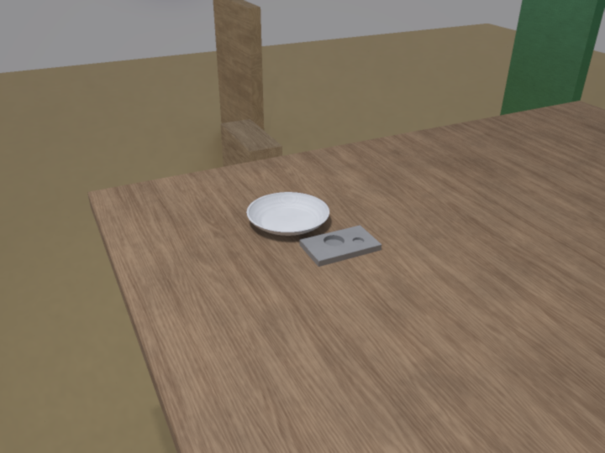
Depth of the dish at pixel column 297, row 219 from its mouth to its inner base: 16 millimeters
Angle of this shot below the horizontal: 30 deg
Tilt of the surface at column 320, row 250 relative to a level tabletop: 0 deg
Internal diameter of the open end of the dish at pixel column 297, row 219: 110 millimeters
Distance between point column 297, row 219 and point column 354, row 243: 105 millimeters
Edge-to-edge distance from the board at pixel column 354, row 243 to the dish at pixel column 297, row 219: 9 millimeters
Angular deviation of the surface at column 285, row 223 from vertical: 90 deg
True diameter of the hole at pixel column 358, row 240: 15 millimeters
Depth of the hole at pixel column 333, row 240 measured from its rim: 7 millimeters
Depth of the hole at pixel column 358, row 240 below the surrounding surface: 4 millimeters
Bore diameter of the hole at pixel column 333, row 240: 27 millimeters
